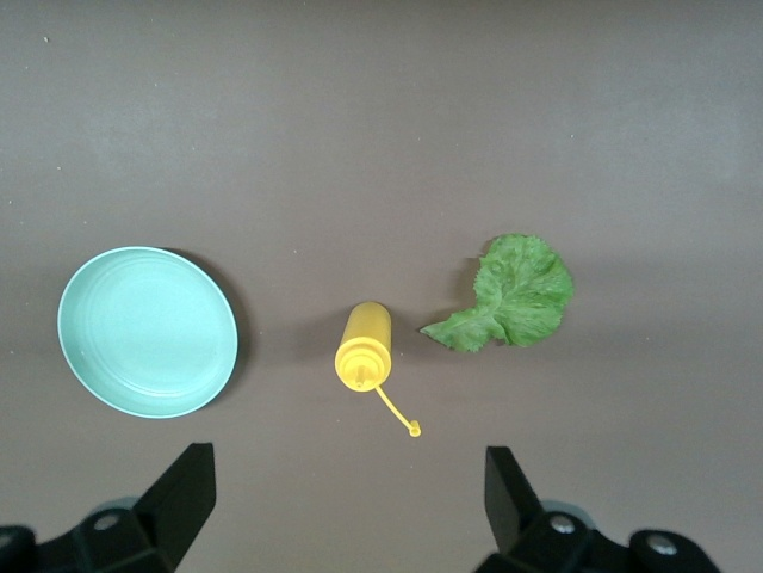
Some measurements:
Input: Next target the green lettuce leaf at (x=515, y=295): what gripper-frame move gets the fingertips there?
[1] left: 6.2 inches / up: 0.5 inches / forward: 13.4 inches
[2] right: 6.2 inches / up: 0.5 inches / forward: 13.4 inches
Output: [2]
Input: What about the mint-green plate at (x=147, y=331), within 30 inches of the jaw tips?
[1] No
[2] Yes
Output: [2]
Input: How much space is there between your fingertips and the yellow squeeze bottle at (x=364, y=346)?
[1] 4.1 inches
[2] 17.7 inches
[3] 2.0 inches
[4] 8.5 inches
Output: [4]
